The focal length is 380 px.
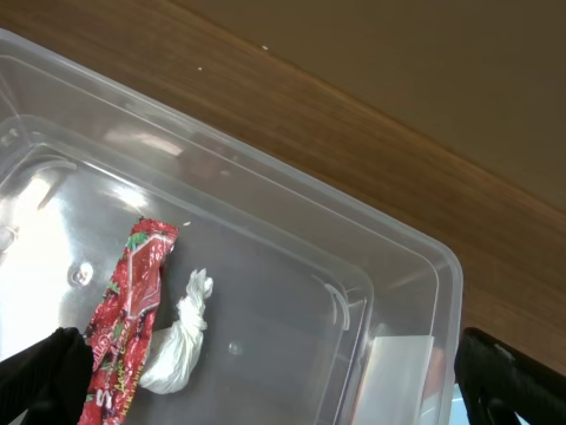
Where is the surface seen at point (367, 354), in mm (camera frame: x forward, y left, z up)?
(289, -63, -107)

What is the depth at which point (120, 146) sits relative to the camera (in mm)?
279

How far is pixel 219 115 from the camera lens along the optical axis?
35.4 centimetres

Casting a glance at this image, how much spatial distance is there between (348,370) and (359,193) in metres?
0.156

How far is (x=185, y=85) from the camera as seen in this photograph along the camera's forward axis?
0.358 metres

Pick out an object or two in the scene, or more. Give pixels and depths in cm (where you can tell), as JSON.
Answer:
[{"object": "crumpled red wrapper", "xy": [126, 313], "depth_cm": 24.2}, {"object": "clear plastic tub", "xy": [392, 255]}, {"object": "white scrap", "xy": [179, 342], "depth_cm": 24.2}]

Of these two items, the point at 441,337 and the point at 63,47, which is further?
the point at 63,47

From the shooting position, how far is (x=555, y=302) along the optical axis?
0.369m

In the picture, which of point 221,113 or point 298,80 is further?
point 298,80

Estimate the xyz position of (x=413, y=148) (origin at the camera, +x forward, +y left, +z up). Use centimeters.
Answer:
(40.0, -13.5, 6.7)

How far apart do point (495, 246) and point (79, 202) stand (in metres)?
0.376

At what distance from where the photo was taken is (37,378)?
7.4cm

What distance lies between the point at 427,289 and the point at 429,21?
0.714ft

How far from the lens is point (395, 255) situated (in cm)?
24.8

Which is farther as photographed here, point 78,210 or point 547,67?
point 547,67

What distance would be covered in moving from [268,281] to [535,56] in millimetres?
275

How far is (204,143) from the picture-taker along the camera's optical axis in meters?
0.231

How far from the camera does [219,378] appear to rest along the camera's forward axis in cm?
26.4
